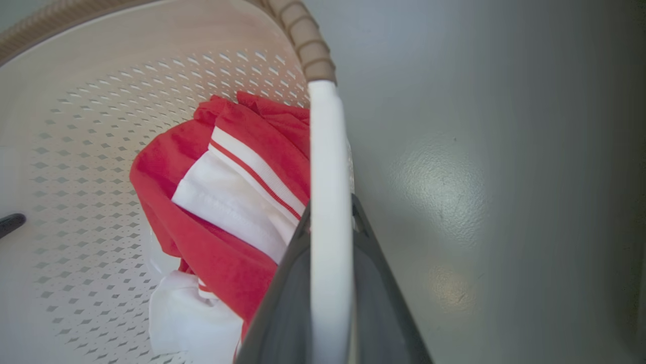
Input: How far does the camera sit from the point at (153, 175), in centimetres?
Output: about 16.8 centimetres
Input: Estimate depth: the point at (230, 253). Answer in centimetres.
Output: about 13.6 centimetres
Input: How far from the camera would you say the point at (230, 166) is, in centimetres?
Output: about 15.4 centimetres
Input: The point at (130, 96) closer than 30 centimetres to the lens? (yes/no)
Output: yes
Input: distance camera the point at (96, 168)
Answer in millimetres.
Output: about 215 millimetres
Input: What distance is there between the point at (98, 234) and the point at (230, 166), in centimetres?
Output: about 17.1 centimetres
